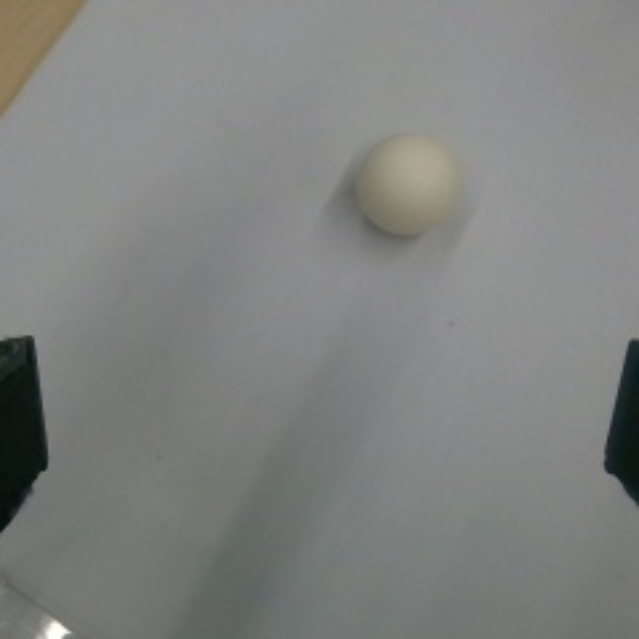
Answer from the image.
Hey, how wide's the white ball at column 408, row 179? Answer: The white ball at column 408, row 179: about 1.6 in.
